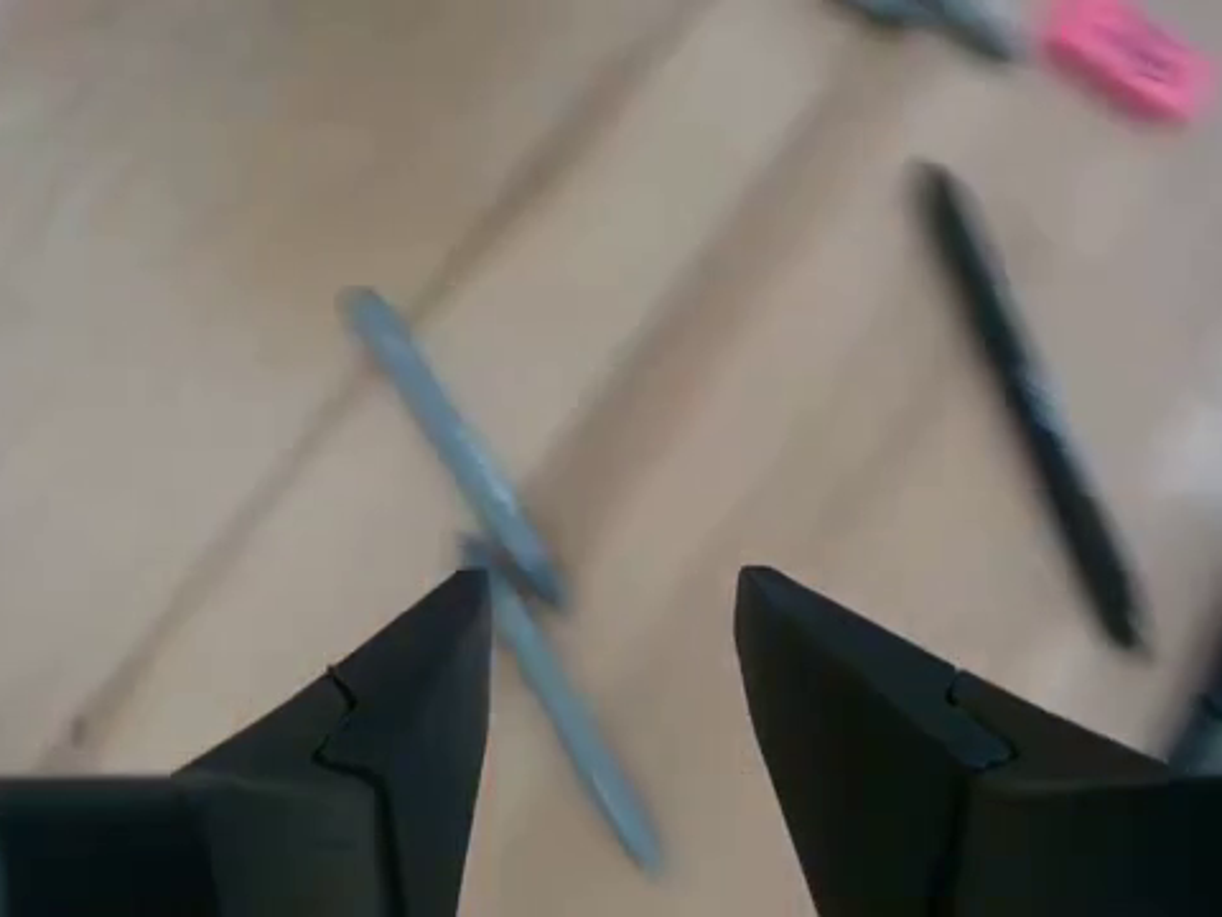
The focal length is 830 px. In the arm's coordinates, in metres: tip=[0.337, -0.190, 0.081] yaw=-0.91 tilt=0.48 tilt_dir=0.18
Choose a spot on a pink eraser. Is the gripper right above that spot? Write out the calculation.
Pink eraser: at (1129, 54)
Where the gripper would land: (500, 572)
Error right in the image ≈ 0.189 m
Error up in the image ≈ 0.150 m
Image right, in the arm's axes = (cos(yaw), sin(yaw)) = (cos(-0.91), sin(-0.91)) = (0.614, -0.790)
Image up, in the arm's axes = (-sin(yaw), cos(yaw)) = (0.790, 0.614)
Move = error right × image right + error up × image up = 0.189 × (0.614, -0.790) + 0.150 × (0.790, 0.614) = (0.235, -0.057) m
Target = tip + move = (0.337, -0.190) + (0.235, -0.057) = (0.572, -0.247) m
Length of the move = √(0.235² + (-0.057)²) = 0.242 m
Lined up (within 0.02 m)? 0.242 ≥ 0.02, so no
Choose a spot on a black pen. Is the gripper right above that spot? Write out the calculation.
Black pen: at (1027, 398)
Where the gripper would land: (500, 572)
Error right in the image ≈ 0.145 m
Error up in the image ≈ 0.045 m
Image right, in the arm's axes = (cos(yaw), sin(yaw)) = (cos(-0.91), sin(-0.91)) = (0.614, -0.790)
Image up, in the arm's axes = (-sin(yaw), cos(yaw)) = (0.790, 0.614)
Move = error right × image right + error up × image up = 0.145 × (0.614, -0.790) + 0.045 × (0.790, 0.614) = (0.125, -0.087) m
Target = tip + move = (0.337, -0.190) + (0.125, -0.087) = (0.462, -0.277) m
Length of the move = √(0.125² + (-0.087)²) = 0.152 m
Lined up (within 0.02 m)? 0.152 ≥ 0.02, so no
